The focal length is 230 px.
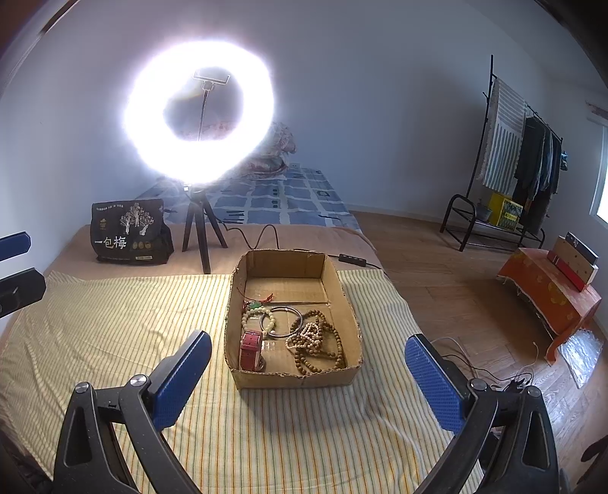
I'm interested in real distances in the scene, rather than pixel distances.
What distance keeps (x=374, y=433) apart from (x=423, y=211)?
209.9 cm

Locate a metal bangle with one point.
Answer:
(281, 322)

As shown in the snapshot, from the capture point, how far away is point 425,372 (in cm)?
8.3

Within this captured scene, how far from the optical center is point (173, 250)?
0.532m

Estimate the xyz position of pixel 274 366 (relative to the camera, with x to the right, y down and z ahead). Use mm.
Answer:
(-45, 147, 310)

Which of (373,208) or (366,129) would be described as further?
(373,208)

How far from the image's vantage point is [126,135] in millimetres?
689

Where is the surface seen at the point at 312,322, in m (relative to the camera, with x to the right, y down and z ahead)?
(0.012, 0.100, 0.390)

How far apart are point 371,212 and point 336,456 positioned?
6.259 ft

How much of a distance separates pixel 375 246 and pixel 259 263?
1.091m

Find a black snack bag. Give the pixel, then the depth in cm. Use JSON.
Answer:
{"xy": [131, 232], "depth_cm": 43.8}

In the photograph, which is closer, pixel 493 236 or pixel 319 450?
pixel 319 450

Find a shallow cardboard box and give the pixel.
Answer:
(348, 300)

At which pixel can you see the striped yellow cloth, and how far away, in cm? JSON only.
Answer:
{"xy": [114, 323], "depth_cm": 31.3}

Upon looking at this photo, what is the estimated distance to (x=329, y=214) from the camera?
87.7 centimetres

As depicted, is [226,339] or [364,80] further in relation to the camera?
[364,80]

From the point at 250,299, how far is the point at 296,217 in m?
0.465

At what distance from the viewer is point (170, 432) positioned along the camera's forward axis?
20.0cm

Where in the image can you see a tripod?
(200, 114)

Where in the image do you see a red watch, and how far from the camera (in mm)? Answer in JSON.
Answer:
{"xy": [252, 348], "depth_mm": 270}

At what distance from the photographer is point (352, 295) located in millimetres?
462

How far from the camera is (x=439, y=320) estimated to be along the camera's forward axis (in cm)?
90.6

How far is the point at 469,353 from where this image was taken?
74.5cm
